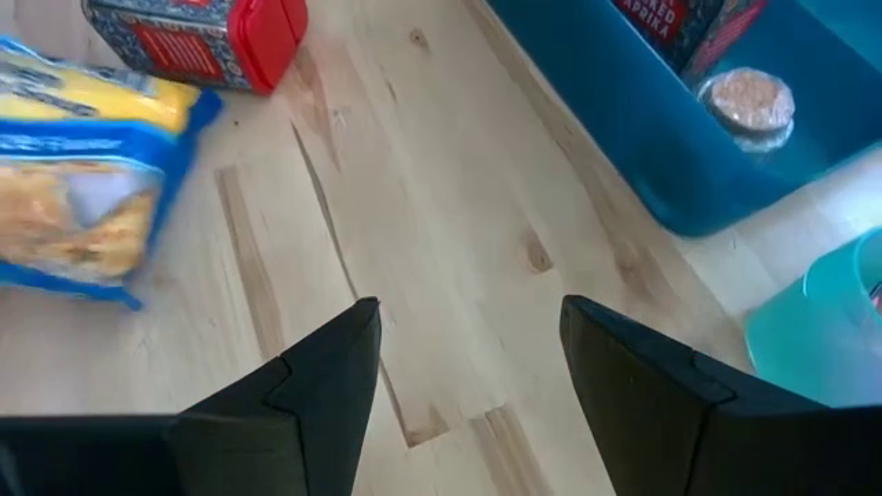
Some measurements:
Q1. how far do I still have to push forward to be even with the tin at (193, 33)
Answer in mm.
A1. roughly 131 millimetres

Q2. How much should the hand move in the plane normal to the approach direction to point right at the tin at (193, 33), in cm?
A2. 12.4 centimetres left; 7.6 centimetres up

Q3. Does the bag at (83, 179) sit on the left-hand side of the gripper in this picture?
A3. yes

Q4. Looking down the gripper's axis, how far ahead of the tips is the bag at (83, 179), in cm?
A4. roughly 8.3 centimetres

